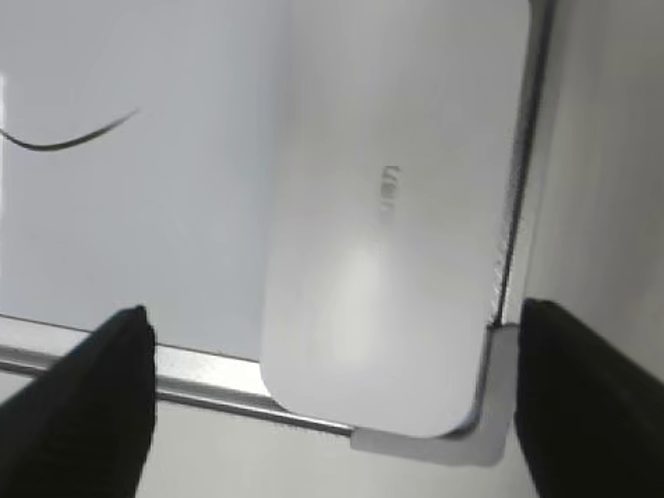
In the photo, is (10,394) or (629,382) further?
(10,394)

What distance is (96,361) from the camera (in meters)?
0.097

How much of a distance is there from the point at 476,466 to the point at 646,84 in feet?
0.442

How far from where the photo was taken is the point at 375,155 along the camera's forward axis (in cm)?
18.4

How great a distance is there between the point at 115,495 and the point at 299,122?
11.1 cm

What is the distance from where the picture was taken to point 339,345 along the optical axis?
0.196 metres

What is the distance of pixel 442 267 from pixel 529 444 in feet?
0.247

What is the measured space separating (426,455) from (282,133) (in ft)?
0.367

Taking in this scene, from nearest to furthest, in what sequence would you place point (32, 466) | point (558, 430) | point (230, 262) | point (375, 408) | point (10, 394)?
point (32, 466)
point (558, 430)
point (375, 408)
point (230, 262)
point (10, 394)

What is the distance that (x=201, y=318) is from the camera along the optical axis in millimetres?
229

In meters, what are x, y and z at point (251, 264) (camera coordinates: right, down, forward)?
(-0.026, 0.005, 0.222)

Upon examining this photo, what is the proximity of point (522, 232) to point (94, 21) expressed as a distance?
0.485 feet

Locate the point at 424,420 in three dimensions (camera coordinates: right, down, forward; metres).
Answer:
(0.026, 0.048, 0.198)

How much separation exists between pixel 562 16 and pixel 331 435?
15.5 cm

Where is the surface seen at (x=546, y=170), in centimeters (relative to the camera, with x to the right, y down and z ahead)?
(6.7, -2.4, 21.3)

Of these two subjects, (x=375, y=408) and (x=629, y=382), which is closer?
(x=629, y=382)

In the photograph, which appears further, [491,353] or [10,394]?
[10,394]

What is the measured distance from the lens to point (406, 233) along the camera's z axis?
18.6 centimetres

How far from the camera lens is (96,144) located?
22.1 centimetres

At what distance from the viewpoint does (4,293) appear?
23.6 cm

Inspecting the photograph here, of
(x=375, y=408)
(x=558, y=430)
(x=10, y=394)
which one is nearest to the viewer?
(x=558, y=430)

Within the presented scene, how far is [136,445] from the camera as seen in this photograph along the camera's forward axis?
0.112 meters

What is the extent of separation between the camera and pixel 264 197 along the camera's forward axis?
0.217 m
